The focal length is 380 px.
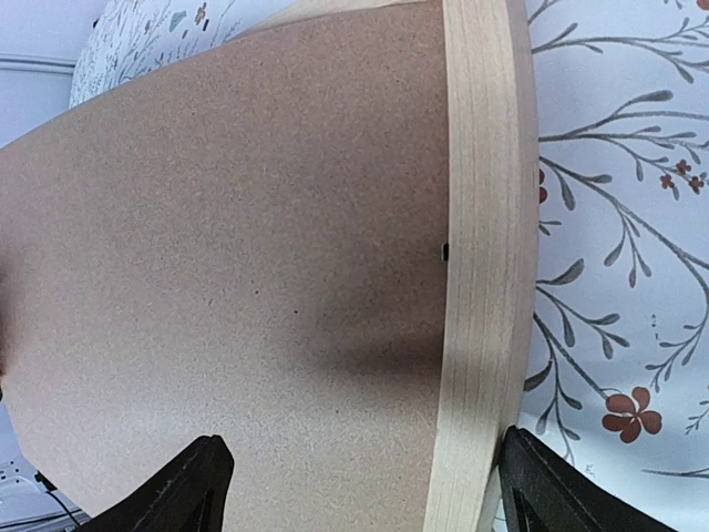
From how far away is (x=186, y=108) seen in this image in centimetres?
13.6

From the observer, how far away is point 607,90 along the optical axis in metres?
0.082

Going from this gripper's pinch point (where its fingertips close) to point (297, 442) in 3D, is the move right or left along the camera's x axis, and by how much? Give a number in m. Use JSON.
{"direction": "left", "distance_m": 0.023}

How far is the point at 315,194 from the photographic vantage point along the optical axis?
11.9 cm

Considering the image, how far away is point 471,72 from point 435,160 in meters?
0.027

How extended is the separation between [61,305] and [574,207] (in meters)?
0.258

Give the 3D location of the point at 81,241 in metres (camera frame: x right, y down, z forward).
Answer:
(-0.148, -0.012, 0.166)

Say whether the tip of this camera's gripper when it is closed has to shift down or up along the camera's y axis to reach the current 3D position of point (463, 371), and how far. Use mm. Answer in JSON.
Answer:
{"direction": "up", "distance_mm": 24}

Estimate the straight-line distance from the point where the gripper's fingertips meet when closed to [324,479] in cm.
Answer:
4.6

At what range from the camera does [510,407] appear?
0.095 m

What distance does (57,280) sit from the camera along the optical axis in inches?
7.05

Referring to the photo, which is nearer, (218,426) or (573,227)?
(573,227)

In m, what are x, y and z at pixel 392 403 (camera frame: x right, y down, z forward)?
(0.011, 0.044, 0.114)

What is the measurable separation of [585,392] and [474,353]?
0.040m

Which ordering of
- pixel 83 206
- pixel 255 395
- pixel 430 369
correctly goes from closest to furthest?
pixel 430 369, pixel 255 395, pixel 83 206

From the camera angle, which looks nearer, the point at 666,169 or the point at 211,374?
the point at 666,169

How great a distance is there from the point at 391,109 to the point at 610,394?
4.24 inches

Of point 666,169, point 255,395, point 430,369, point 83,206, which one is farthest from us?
point 83,206

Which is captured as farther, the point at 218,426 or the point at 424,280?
the point at 218,426

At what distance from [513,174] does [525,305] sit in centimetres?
3.5

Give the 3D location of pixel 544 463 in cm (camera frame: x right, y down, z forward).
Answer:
(4.2, 4.5, 7.0)

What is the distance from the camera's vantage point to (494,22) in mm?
83

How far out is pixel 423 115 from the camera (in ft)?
0.344

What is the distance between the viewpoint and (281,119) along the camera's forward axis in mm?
122

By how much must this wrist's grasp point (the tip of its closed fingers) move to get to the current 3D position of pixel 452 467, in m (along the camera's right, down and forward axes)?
(0.027, 0.008, 0.005)

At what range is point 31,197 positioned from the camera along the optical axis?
0.184 metres

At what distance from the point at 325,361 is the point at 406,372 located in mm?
27
